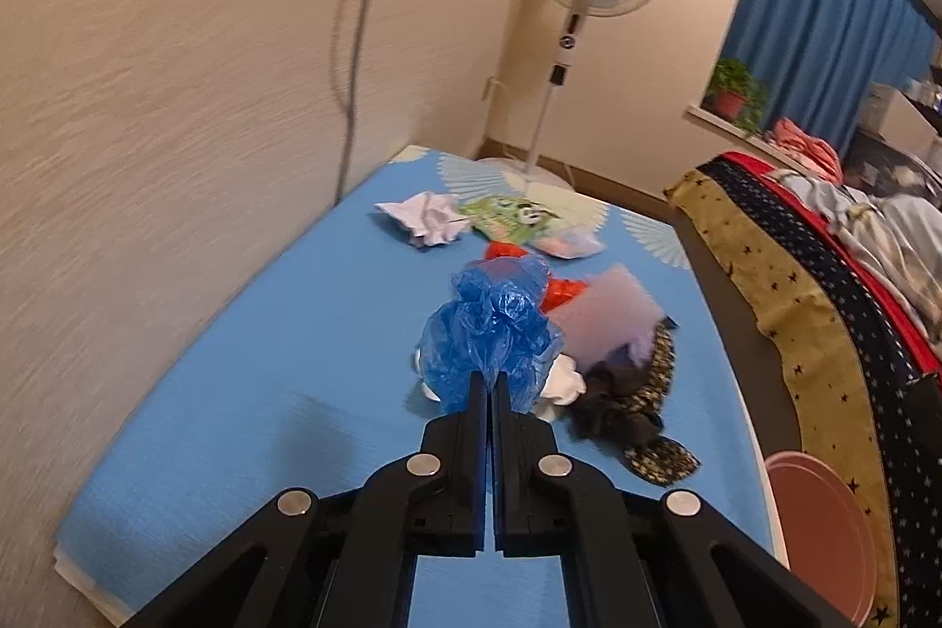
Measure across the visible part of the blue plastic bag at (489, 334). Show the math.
Physical size ≈ 4.8 cm
Edge pixels: (422, 335), (561, 333)
Apparent size = √((561 − 422)² + (335 − 333)²) = 139 px
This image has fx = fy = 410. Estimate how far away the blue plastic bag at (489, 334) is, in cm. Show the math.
Depth = focal length × physical size / apparent size = 410 × 4.8 / 139 = 14.2 cm
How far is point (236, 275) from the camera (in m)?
0.288
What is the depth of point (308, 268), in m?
0.345
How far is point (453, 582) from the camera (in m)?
0.181
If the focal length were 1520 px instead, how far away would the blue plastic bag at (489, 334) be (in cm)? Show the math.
Depth = focal length × physical size / apparent size = 1520 × 4.8 / 139 = 52.5 cm
